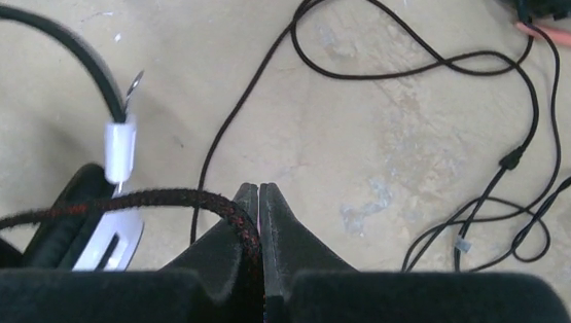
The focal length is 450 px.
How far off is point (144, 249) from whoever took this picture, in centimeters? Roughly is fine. 41 centimeters.
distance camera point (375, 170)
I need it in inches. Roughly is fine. Maybe 17 inches.
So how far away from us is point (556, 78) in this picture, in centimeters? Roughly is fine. The depth is 44 centimeters.
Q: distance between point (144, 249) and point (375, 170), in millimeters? Approximately 227 millimeters.
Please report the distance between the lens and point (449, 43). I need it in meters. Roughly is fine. 0.43 meters or so.
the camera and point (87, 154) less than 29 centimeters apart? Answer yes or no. No
